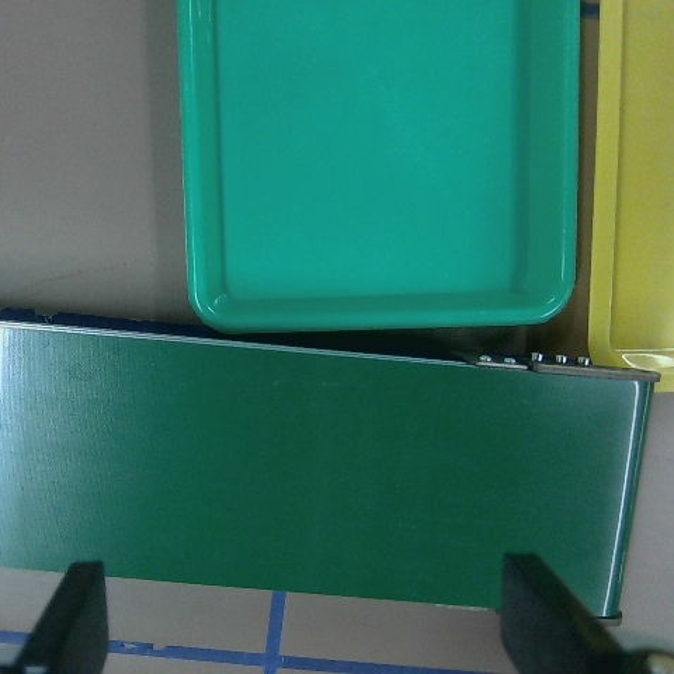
- I need to point straight at the green tray located at x=381, y=146. How much left/right, how much up/down in millimetres?
= 74 to the right, 153 up
- How far does the hand have to reach forward to get level with the green tray located at x=381, y=146 in millimetres?
= 295
